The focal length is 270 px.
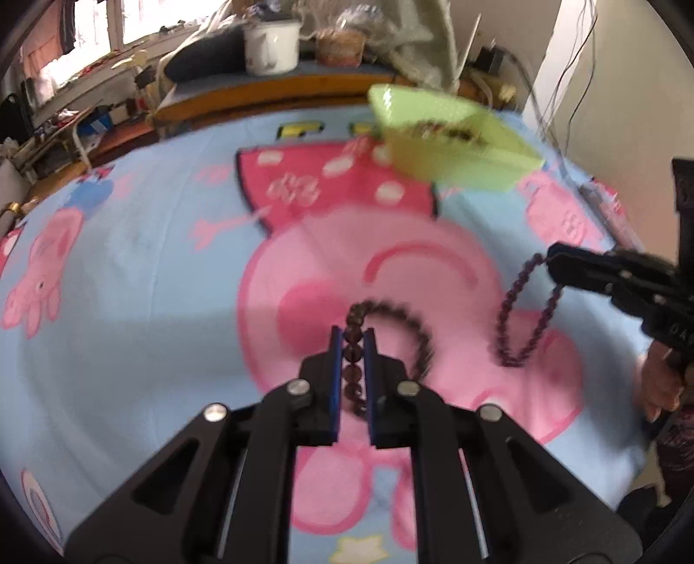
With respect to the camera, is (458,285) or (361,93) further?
(361,93)

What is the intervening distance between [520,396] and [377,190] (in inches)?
7.45

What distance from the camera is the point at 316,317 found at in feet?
0.485

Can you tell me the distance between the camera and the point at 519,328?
0.155 metres

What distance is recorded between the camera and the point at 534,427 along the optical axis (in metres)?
0.116

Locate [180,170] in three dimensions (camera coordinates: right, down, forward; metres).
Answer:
(-0.177, -0.107, 0.220)

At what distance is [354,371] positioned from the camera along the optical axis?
0.117 metres

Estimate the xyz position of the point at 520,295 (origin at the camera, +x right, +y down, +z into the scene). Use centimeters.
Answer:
(12.6, 1.6, 17.0)

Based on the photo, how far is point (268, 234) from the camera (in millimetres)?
179

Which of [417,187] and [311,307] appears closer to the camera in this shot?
[311,307]

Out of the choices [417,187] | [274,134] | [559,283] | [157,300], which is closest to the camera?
[559,283]

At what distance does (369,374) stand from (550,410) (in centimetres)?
14.1

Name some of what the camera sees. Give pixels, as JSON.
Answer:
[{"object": "dark bead bracelet", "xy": [392, 321]}, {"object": "purple bead strand", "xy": [515, 329]}]

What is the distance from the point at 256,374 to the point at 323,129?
276 mm

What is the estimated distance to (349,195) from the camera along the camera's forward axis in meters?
0.209

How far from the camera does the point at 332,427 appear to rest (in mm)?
67

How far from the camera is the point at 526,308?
0.537 feet

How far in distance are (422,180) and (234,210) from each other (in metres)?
0.166
